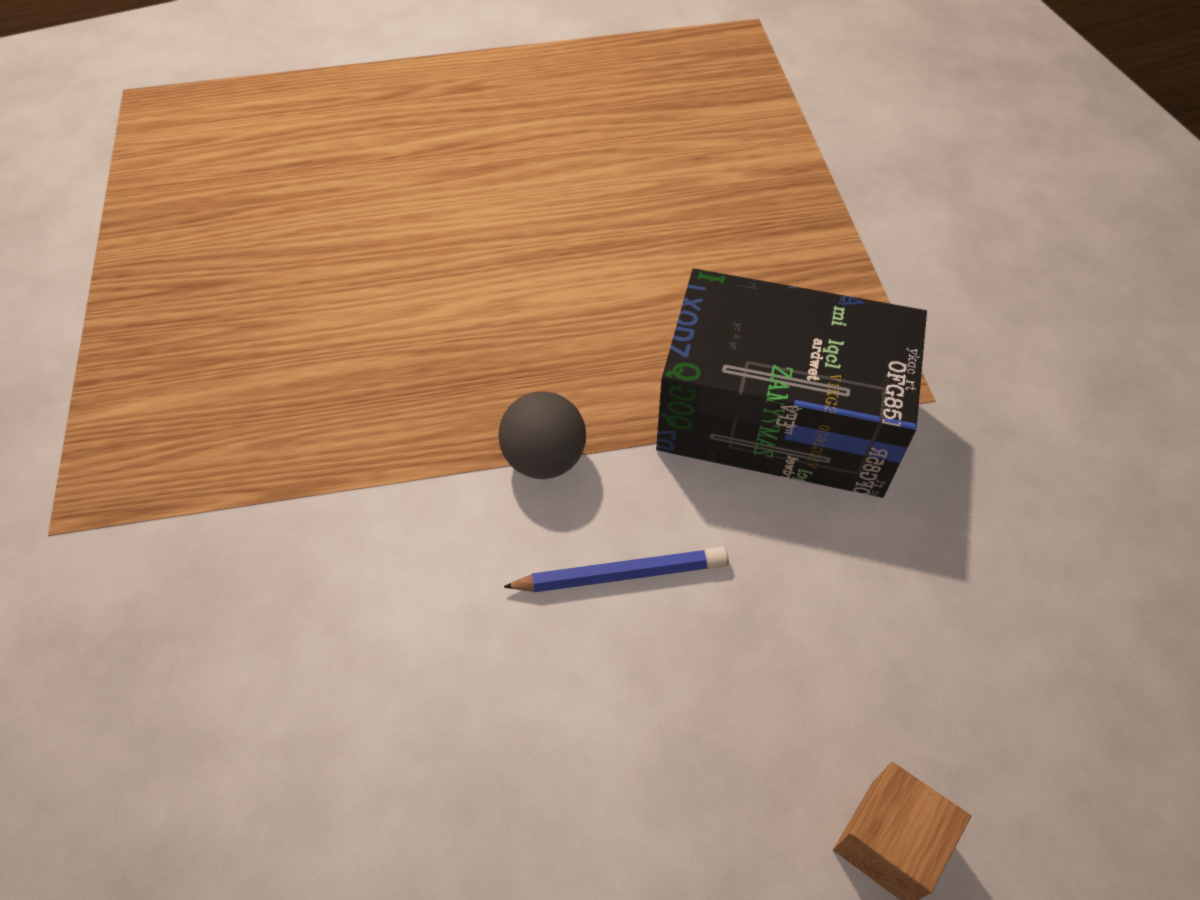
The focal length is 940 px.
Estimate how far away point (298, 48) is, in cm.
66.8
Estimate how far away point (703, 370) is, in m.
0.43
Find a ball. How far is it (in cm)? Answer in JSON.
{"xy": [542, 435], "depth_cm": 43.5}
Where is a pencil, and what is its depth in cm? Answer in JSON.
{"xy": [623, 570], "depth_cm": 43.0}
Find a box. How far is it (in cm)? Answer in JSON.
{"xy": [792, 382], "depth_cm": 42.3}
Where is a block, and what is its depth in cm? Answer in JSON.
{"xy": [902, 834], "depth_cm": 34.4}
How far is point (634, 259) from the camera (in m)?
0.55
